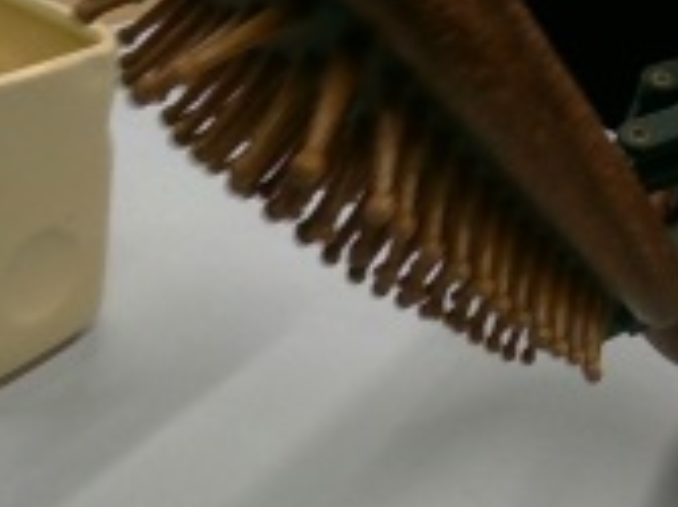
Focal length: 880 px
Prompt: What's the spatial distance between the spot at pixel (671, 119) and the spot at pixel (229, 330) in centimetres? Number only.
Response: 18.0

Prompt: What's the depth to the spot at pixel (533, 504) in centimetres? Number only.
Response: 29.3

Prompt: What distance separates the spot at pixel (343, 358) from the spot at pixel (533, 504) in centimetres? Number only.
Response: 8.9

